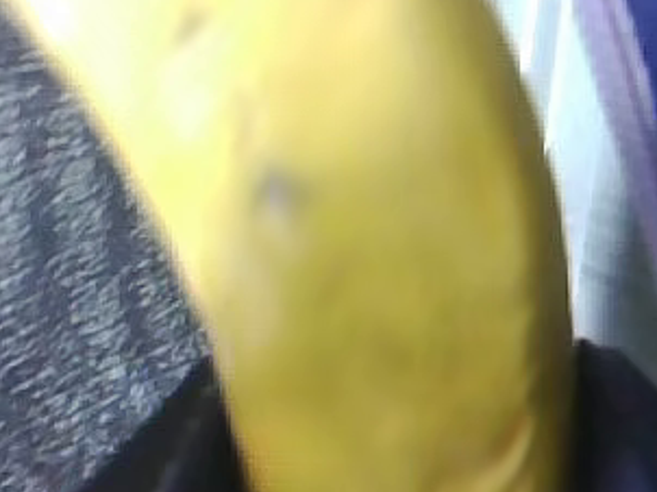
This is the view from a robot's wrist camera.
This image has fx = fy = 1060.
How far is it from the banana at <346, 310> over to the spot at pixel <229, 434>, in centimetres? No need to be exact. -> 3 centimetres.
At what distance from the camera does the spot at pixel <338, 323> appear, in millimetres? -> 87 millimetres.
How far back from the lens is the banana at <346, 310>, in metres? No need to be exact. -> 0.09 metres.
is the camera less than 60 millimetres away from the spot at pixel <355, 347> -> No.
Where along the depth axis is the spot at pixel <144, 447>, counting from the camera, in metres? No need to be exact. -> 0.10 metres.
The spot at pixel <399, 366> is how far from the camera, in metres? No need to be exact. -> 0.09 metres.
